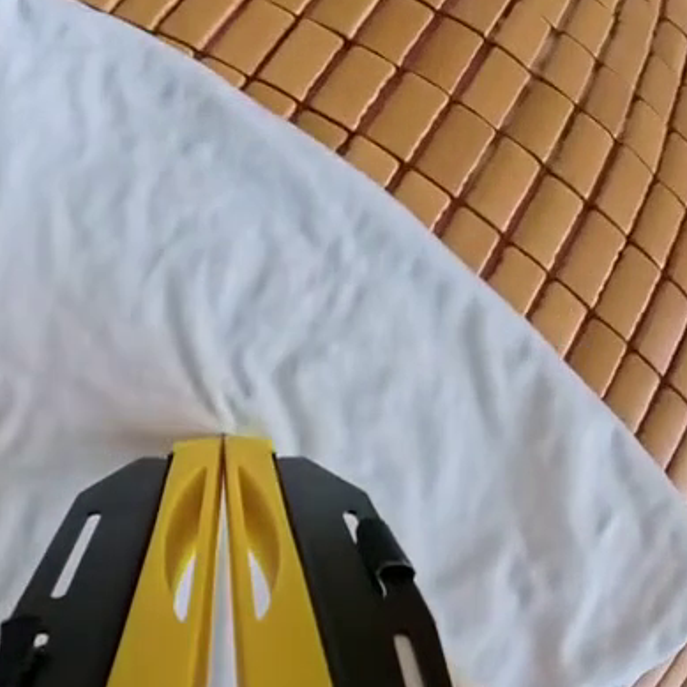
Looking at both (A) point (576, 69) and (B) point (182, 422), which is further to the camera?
(A) point (576, 69)

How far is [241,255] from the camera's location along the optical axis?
0.174 meters

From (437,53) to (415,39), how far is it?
1.1 cm

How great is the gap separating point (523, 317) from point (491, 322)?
0.62 inches

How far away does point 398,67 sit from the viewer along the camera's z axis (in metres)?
0.197

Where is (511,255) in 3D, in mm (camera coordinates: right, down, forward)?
(66, -35, 193)

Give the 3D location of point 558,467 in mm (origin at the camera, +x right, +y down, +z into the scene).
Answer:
(85, 43, 183)

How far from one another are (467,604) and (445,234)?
13.7 cm

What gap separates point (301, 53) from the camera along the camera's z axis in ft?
0.625

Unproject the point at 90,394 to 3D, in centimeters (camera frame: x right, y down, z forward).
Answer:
(-8.6, 1.6, 15.4)

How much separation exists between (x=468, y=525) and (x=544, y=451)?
0.135 ft

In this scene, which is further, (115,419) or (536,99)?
(536,99)

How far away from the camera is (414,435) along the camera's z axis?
17.3 centimetres

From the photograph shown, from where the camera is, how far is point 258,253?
0.175 m

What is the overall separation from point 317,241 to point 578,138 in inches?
5.14

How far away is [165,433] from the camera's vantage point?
15.5 cm

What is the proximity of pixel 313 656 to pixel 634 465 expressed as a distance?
0.178m

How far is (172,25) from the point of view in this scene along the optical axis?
0.600ft

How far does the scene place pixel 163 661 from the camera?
57 millimetres

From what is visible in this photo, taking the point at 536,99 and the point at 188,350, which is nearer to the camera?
the point at 188,350

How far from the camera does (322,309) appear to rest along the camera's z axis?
17.5 cm
